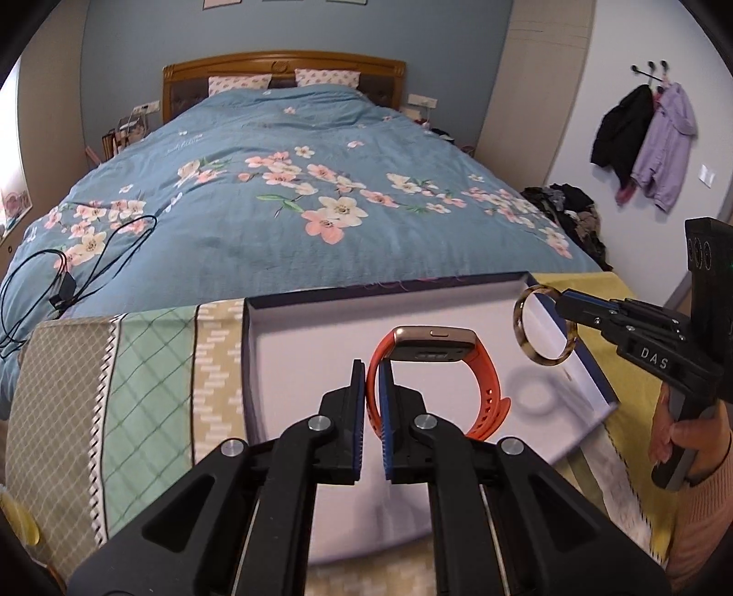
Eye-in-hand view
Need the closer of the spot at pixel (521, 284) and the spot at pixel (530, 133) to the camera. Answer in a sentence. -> The spot at pixel (521, 284) is closest.
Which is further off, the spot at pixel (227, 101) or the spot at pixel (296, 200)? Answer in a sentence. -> My answer is the spot at pixel (227, 101).
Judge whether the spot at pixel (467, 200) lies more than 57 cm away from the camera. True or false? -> true
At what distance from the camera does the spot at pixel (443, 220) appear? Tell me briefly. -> 57.5 cm from the camera.
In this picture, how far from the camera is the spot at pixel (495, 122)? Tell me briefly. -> Close to 193.6 cm.
